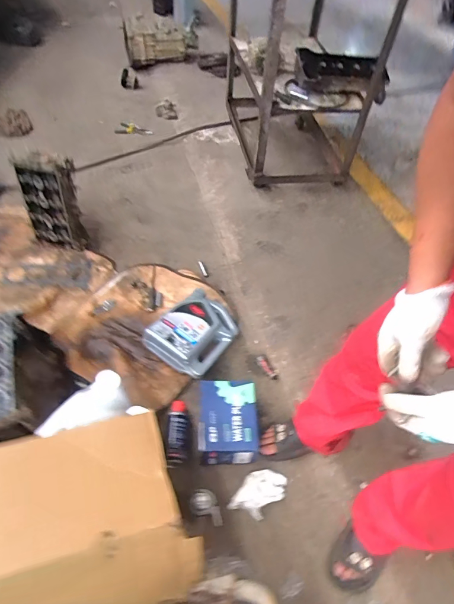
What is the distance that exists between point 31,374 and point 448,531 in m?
1.029

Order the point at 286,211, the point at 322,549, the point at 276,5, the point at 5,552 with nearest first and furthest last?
the point at 5,552 → the point at 322,549 → the point at 276,5 → the point at 286,211

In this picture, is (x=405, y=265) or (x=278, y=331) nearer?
(x=278, y=331)

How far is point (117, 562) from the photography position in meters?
0.657

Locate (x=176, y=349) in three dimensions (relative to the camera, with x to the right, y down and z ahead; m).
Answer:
(-0.156, 0.149, 1.128)

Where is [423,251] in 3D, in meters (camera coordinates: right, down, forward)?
(0.248, -0.062, 0.469)

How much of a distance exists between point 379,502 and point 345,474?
24.6 cm

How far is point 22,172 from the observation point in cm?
136.0

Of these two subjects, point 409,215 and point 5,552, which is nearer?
point 5,552

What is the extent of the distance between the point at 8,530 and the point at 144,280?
3.194ft

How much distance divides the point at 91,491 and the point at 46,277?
0.998 m

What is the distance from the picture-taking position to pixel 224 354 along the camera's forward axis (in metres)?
1.282

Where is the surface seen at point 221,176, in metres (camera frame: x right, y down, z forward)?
(-0.024, -0.621, 1.913)

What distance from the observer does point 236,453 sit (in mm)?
976

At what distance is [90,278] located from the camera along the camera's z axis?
1.460m

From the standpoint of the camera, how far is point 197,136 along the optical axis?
214.9 cm

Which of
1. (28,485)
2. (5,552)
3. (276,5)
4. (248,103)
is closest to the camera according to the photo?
(5,552)

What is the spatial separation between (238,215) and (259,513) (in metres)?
1.242

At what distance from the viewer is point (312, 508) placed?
961 millimetres

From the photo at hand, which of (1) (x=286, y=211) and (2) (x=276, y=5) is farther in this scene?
(1) (x=286, y=211)

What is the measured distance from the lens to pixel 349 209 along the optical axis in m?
1.854

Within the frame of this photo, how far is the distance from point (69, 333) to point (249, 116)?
5.547 feet

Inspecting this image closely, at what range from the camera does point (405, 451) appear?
39.58 inches
